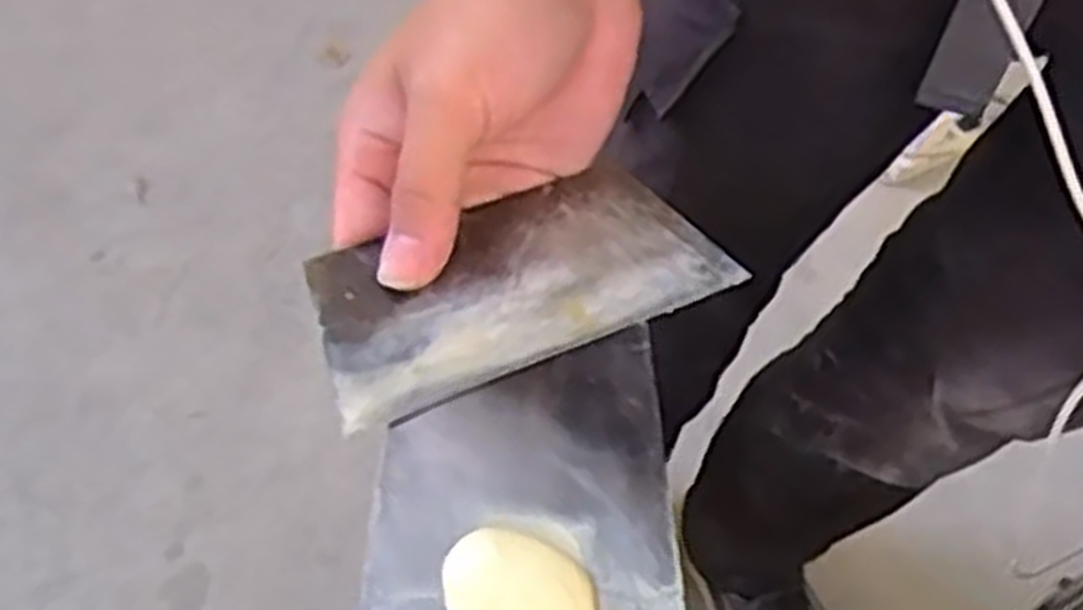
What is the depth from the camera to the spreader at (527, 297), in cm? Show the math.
Edges: (337, 404), (745, 268)
True size parallel to the image plane ≈ 13.2 cm
Size in the image = √((745 - 337)² + (404 - 268)²) = 430 px
Focal length ≈ 1120 px
Depth = focal length · true size / size in the image = 1120 · 13.2 / 430 = 34.4 cm
